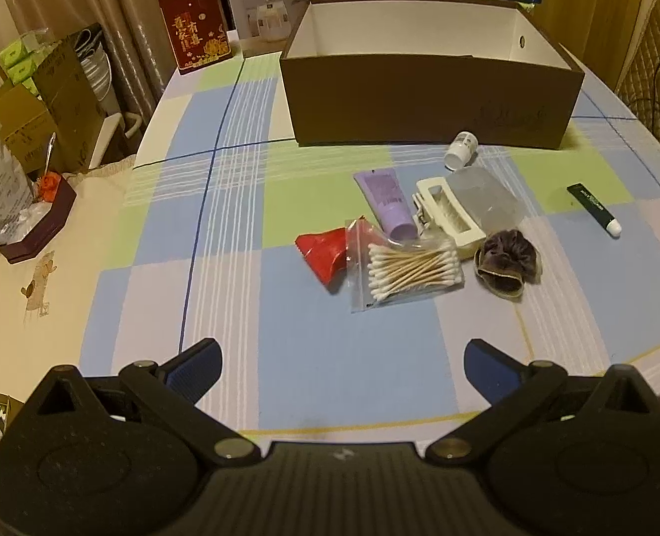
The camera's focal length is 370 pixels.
> Along the viewing direction, how far away is point 436,234?
(1) 30.5 cm (2) 14.7 cm
(1)
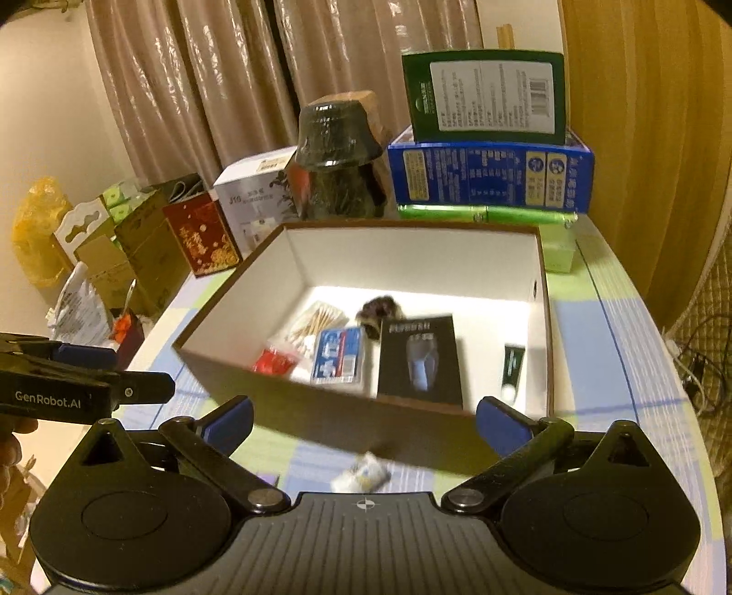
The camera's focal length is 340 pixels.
> Along the viewing direction, how far away is point 95,180?
(1) 126.4 cm (2) 947.1 cm (3) 484.0 cm (4) 247.3 cm
(1)
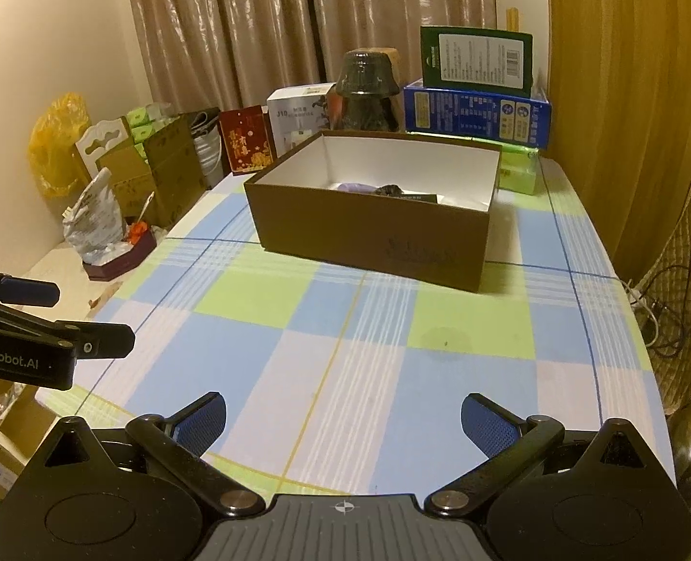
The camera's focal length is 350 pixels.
> Along the viewing direction, how far away is point 426,429?
(1) 30.3 cm (2) 13.9 cm
(1)
